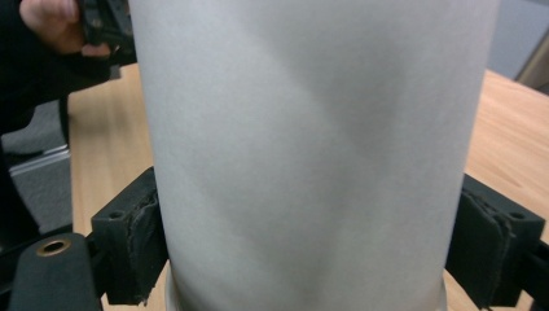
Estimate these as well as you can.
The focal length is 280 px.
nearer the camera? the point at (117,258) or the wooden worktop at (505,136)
the point at (117,258)

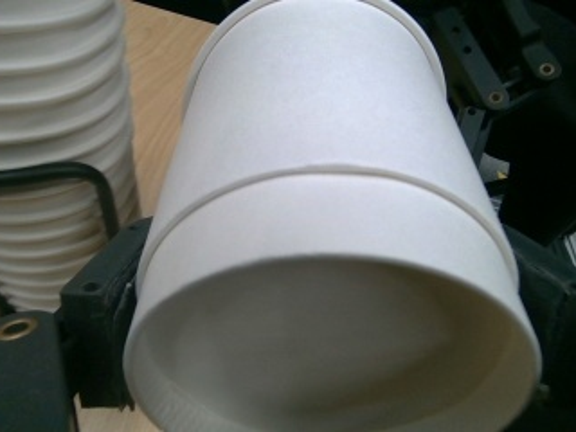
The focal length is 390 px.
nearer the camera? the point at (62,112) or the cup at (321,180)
the cup at (321,180)

